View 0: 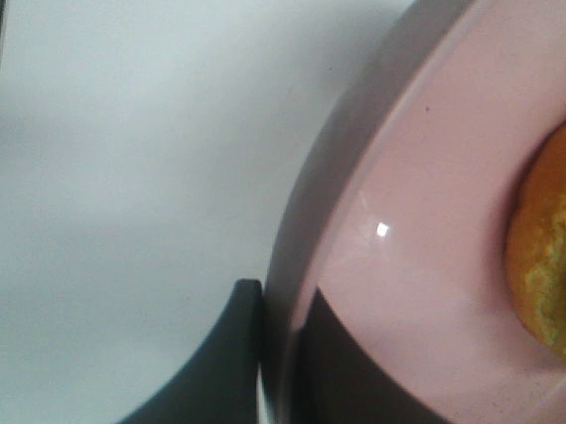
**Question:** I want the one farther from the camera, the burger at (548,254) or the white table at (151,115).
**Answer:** white table

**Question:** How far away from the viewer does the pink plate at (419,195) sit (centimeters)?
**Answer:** 11.9

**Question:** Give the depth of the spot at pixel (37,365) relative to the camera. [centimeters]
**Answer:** 20.6

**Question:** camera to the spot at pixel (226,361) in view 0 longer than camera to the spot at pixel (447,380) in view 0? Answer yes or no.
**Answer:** No.

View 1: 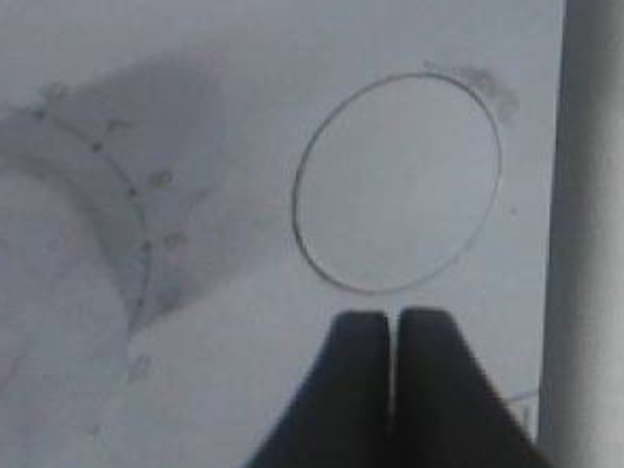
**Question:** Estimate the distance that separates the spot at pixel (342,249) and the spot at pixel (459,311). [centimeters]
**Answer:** 2.7

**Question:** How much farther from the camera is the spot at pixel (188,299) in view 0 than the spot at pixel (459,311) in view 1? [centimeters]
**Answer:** 6.0

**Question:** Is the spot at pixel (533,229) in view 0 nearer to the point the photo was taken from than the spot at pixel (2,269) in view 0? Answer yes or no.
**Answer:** Yes.

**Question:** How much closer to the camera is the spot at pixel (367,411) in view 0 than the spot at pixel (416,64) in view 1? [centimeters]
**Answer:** 8.3

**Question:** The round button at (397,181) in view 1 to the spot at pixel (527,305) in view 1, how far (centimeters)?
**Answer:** 3.8

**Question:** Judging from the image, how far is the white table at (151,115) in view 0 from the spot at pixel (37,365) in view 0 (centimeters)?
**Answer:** 11.3

